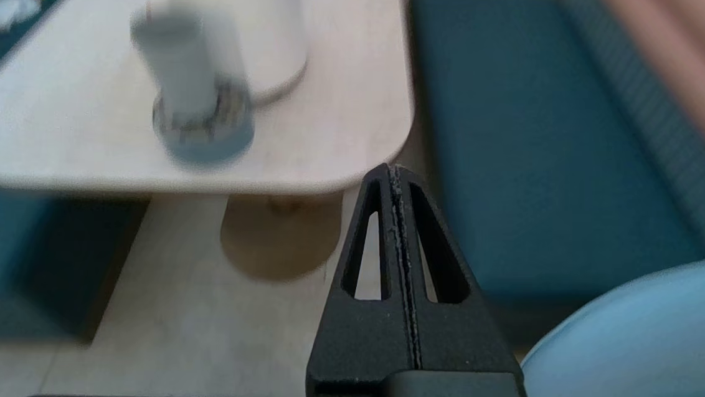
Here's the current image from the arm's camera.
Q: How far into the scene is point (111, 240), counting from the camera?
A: It's roughly 1087 millimetres from the lens.
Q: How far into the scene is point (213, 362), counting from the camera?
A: It's roughly 1040 millimetres from the lens.
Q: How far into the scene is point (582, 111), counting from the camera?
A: It's roughly 972 millimetres from the lens.
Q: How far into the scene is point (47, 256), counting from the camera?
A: It's roughly 847 millimetres from the lens.
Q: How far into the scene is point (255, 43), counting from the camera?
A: It's roughly 524 millimetres from the lens.
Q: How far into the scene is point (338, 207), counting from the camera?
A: It's roughly 1324 millimetres from the lens.
